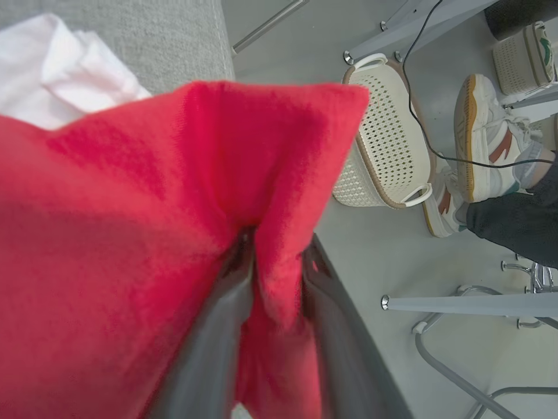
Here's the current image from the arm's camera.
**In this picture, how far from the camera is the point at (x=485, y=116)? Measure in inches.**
22.9 in

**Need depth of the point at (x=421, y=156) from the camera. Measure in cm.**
66.7 cm

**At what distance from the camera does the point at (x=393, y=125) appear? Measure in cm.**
67.5 cm

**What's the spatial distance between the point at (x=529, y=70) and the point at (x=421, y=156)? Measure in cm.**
111.2 cm

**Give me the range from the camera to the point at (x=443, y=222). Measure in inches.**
34.8 in

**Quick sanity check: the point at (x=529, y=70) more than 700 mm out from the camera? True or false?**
true

